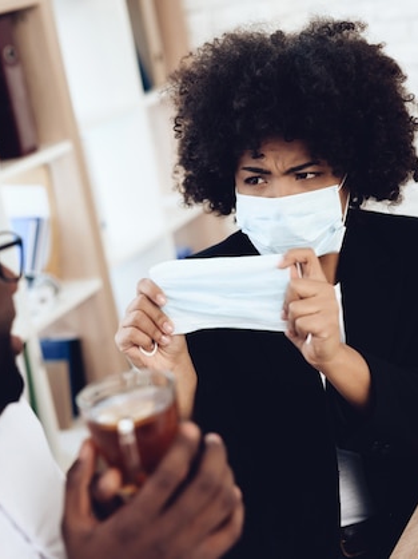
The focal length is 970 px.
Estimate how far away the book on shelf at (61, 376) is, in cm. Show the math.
Edge pixels: (56, 336), (68, 426)
Real span ≈ 26.7 cm
Span in pixels = √((68 − 56)² + (426 − 336)²) = 91 px
Depth = focal length × real span ÷ span in pixels = 970 × 26.7 ÷ 91 = 284.6 cm
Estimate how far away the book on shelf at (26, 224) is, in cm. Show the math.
Edge pixels: (12, 184), (32, 282)
Real span ≈ 28.0 cm
Span in pixels = √((32 − 12)² + (282 − 184)²) = 100 px
Depth = focal length × real span ÷ span in pixels = 970 × 28.0 ÷ 100 = 271.6 cm
